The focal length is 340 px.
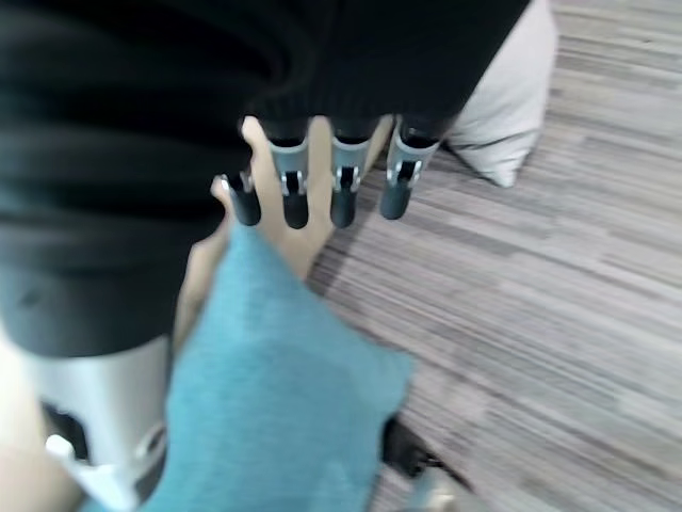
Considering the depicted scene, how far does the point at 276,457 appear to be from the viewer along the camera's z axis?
0.333m

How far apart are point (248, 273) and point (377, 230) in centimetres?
43.3

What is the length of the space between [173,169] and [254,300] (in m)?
0.319

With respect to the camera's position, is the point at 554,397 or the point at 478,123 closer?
the point at 554,397

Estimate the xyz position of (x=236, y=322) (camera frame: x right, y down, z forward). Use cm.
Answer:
(-9.3, 5.3, 35.3)

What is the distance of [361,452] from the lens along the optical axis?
1.422 feet

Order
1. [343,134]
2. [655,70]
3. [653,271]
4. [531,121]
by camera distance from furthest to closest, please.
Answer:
[655,70] → [531,121] → [653,271] → [343,134]

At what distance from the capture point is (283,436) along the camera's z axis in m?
0.341

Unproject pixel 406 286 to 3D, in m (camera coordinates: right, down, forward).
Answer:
(0.165, 0.029, 0.679)

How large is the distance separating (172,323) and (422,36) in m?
0.072

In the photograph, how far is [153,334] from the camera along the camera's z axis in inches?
2.40

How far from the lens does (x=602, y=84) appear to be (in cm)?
78.2

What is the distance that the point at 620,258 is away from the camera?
2.025ft

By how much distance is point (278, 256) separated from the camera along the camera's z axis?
40.4cm

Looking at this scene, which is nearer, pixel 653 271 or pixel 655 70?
pixel 653 271

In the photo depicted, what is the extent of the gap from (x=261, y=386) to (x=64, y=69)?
0.331 meters

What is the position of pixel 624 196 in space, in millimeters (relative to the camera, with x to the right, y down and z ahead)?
(592, -149, 663)

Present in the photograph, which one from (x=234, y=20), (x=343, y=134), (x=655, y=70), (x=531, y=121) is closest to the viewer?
(x=234, y=20)

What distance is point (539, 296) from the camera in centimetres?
61.9

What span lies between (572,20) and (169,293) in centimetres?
126.5

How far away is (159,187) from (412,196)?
761mm

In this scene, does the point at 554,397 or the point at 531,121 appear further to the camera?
the point at 531,121

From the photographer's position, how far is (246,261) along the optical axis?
381 millimetres
